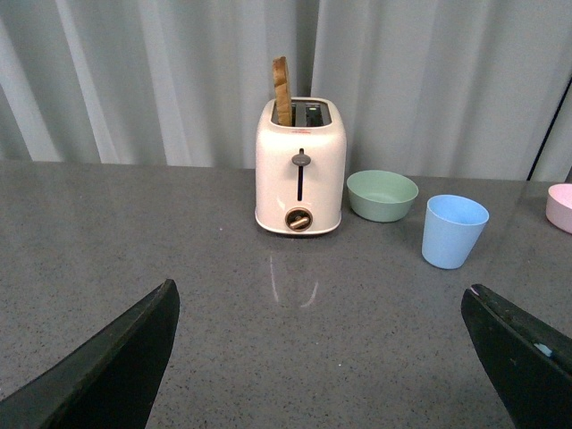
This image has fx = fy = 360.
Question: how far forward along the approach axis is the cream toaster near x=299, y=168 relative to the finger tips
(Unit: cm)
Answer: 36.6 cm

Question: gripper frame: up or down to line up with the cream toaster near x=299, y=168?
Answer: down

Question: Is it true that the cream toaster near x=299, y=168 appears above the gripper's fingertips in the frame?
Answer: yes

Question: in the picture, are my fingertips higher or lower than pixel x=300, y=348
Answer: higher

